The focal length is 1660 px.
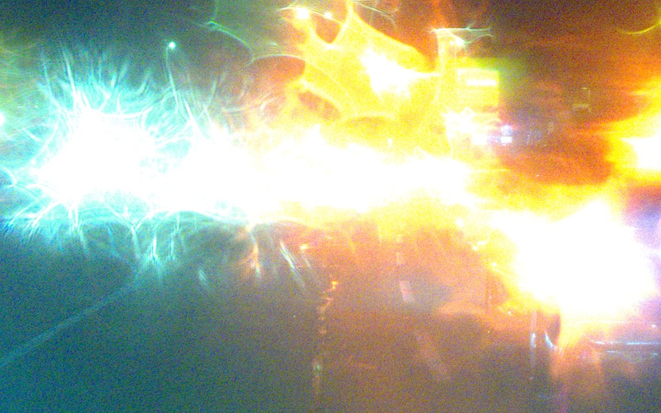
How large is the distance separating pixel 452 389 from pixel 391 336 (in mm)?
3135

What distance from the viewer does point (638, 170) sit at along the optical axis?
9236 mm

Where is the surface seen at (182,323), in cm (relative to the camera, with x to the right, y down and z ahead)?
(-130, 102, 1461)

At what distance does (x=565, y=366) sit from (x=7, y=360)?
4.68 metres

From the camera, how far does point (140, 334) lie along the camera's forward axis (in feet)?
44.5

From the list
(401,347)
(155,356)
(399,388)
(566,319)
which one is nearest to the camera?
(566,319)

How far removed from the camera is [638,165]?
364 inches

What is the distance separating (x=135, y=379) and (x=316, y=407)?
5.81 feet

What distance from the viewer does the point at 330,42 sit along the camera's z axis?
64037 mm

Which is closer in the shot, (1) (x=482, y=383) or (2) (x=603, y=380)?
(2) (x=603, y=380)

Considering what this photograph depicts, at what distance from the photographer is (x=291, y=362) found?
11988mm

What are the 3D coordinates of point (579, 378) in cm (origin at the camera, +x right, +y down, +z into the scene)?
(138, 95, 920)

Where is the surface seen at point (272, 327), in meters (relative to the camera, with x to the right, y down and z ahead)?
(-0.51, 1.05, 14.59)

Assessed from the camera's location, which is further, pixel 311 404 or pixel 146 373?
pixel 146 373

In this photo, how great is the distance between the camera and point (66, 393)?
34.7 feet

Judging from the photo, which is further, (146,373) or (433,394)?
(146,373)

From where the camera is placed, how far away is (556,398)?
30.3 feet

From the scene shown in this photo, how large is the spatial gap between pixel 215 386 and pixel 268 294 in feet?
25.0

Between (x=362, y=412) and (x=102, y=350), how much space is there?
373cm

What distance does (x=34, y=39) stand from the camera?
5891cm

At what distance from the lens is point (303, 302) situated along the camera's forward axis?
17.0 m

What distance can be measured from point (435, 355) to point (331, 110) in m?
51.9

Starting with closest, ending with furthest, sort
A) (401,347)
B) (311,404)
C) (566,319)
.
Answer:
1. (566,319)
2. (311,404)
3. (401,347)
